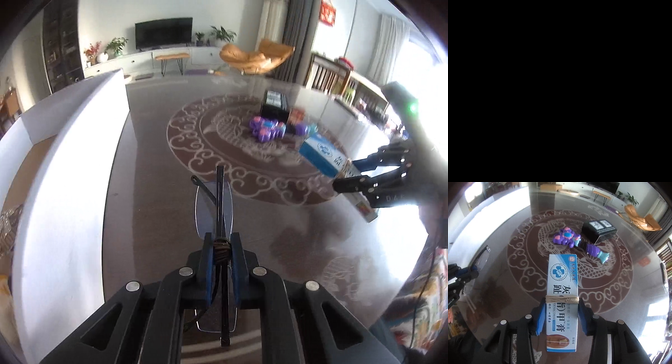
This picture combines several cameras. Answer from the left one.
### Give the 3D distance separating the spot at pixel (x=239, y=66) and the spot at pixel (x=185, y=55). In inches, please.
It comes to 34.4 inches.

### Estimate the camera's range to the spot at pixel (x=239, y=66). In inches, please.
Around 59.6 inches.

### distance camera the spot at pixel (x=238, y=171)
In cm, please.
That's 23.0 centimetres.

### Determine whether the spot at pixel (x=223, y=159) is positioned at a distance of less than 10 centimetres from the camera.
no

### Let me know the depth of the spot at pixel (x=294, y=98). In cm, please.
Roughly 45.5 centimetres.

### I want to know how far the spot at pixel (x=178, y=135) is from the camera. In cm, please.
It's about 27.1 centimetres away.

